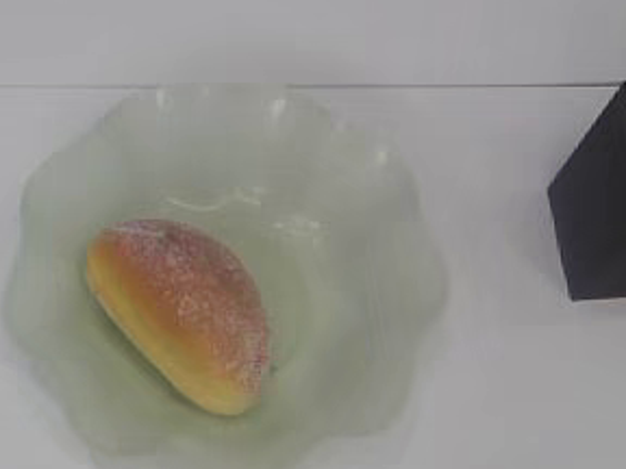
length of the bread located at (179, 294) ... 0.107 meters
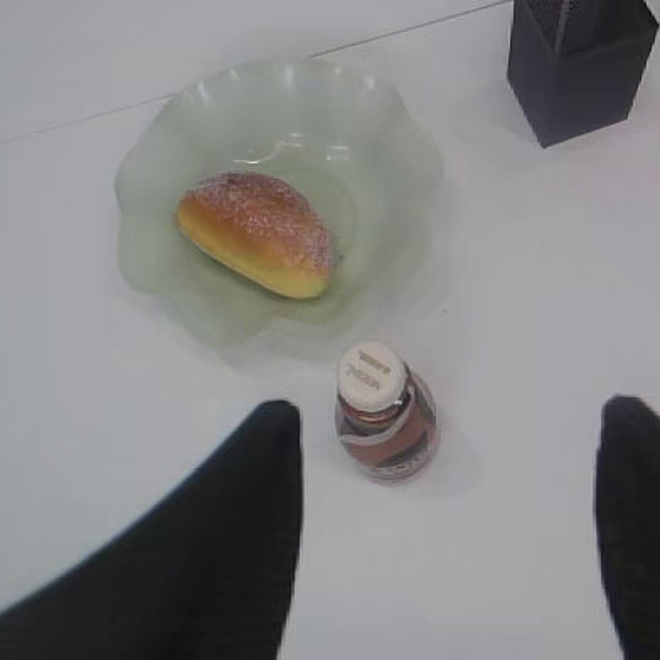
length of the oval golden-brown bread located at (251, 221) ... 0.105 meters
